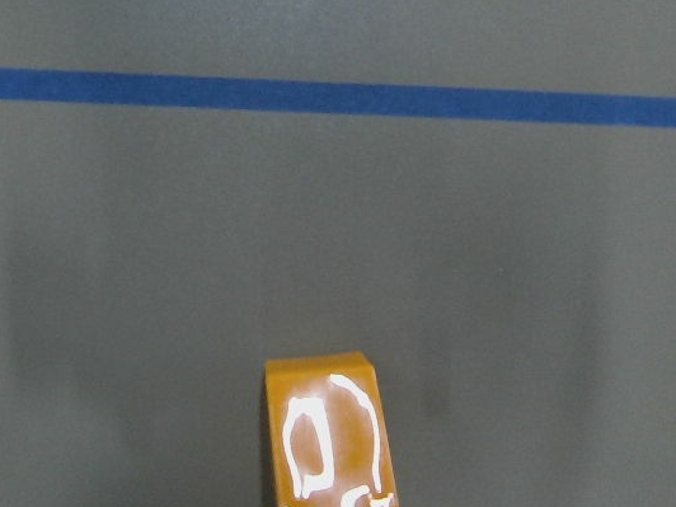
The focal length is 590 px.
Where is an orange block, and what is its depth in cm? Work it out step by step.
Position in the image: (333, 469)
Edge pixels: (272, 446), (386, 435)
Size in the image = √((386 − 272)² + (446 − 435)²) = 115 px
Real size ≈ 3.0 cm
Distance from the camera = focal length × real size / size in the image = 590 × 3.0 / 115 = 15.4 cm
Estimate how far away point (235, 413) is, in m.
0.181
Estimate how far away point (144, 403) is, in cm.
18.0
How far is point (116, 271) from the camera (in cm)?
18.0
